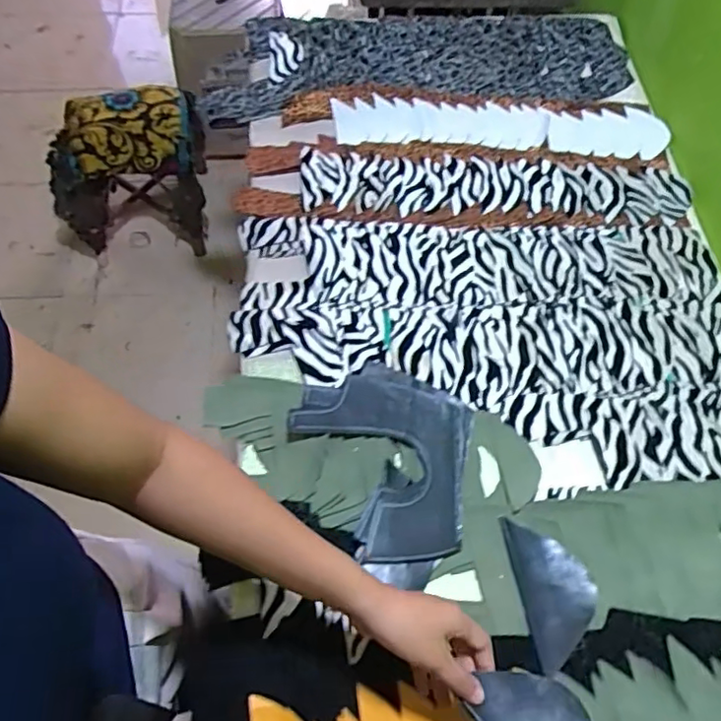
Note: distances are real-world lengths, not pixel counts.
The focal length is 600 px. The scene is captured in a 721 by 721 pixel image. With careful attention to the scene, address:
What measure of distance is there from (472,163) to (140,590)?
680mm

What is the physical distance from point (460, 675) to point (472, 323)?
391 millimetres

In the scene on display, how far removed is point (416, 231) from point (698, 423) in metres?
0.404

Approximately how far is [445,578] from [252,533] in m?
0.242

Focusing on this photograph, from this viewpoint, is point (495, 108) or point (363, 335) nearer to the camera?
point (363, 335)

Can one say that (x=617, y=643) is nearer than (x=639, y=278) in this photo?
Yes

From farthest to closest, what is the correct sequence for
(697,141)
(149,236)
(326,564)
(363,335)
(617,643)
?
(149,236), (697,141), (363,335), (617,643), (326,564)

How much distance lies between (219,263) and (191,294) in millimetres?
127

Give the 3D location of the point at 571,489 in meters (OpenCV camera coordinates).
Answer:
(0.221, 0.135, 0.627)

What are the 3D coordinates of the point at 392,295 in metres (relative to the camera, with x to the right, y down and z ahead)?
(0.039, -0.079, 0.734)

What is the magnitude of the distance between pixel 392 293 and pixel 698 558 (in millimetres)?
429

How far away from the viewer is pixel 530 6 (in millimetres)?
1117

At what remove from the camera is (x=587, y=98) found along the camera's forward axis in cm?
94.0

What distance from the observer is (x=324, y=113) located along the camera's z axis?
907mm

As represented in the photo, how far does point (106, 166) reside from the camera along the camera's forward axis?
4.823 feet

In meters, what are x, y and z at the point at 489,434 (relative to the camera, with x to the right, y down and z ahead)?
(0.141, 0.082, 0.657)

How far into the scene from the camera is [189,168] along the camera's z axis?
157.4 centimetres

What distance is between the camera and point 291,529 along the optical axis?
0.436 meters

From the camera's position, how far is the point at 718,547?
0.589 m

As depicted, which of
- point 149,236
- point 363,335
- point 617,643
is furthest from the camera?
point 149,236

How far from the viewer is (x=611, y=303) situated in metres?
0.736

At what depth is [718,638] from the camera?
0.552 m

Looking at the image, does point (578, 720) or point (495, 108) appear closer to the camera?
point (578, 720)
